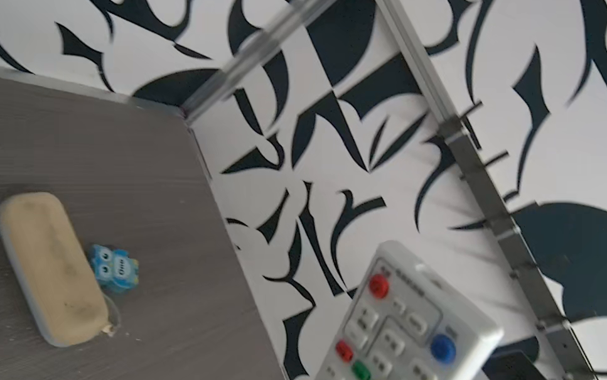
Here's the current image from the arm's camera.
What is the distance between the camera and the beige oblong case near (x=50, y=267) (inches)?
The z-distance from the camera to the beige oblong case near (x=50, y=267) is 18.0 in.
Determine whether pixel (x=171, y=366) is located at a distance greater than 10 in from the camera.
yes
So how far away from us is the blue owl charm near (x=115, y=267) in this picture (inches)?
Along the camera's viewing axis, the blue owl charm near (x=115, y=267) is 22.0 in out.
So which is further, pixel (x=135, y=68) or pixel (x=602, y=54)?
In this photo, of pixel (x=135, y=68) and pixel (x=602, y=54), the more distant one is pixel (x=135, y=68).
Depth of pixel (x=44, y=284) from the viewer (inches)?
Pixel (x=44, y=284) lies at roughly 17.6 in from the camera.
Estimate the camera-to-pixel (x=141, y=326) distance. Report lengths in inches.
The distance from the camera to pixel (x=141, y=326) is 22.5 in.
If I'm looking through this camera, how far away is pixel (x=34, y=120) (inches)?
In this image, the depth of pixel (x=34, y=120) is roughly 23.1 in.
